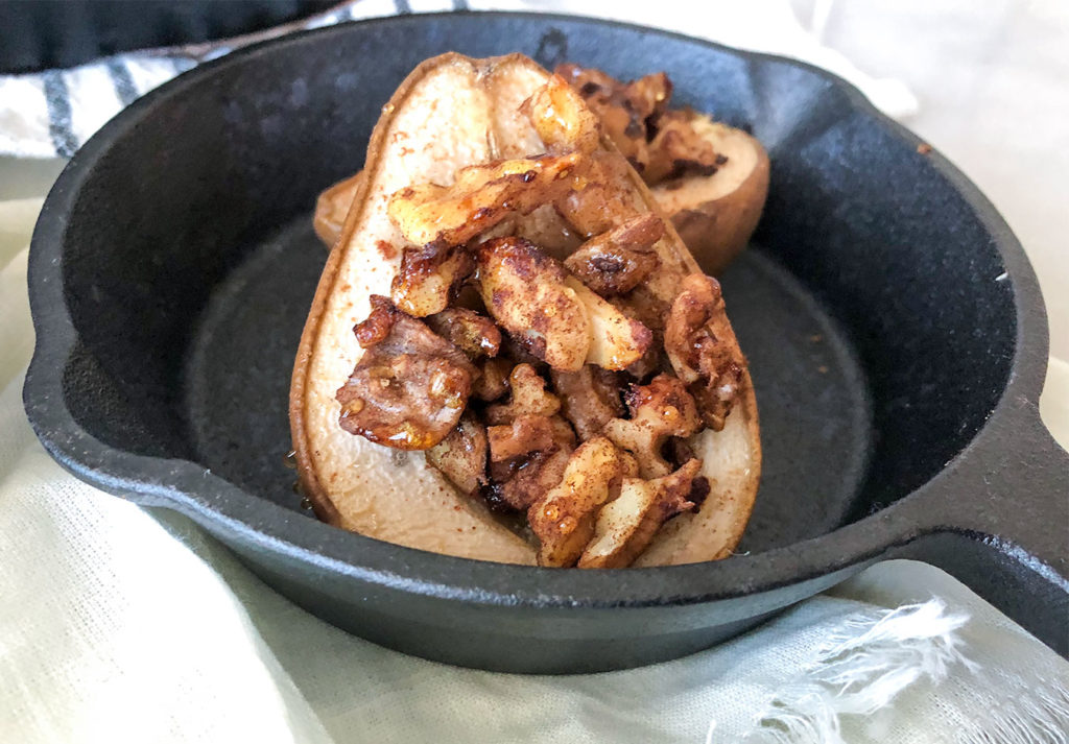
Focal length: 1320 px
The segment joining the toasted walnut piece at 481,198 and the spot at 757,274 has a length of 0.131 m.
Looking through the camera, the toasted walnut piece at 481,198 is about 0.219 m away.
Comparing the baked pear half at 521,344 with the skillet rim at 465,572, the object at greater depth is the baked pear half.
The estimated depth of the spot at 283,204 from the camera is 0.336 m.
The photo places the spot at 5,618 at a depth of 0.222 m.
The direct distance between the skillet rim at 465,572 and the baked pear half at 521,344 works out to 0.048 m.
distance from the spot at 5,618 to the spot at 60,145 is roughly 0.149 m
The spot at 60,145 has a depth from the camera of 0.330 m.
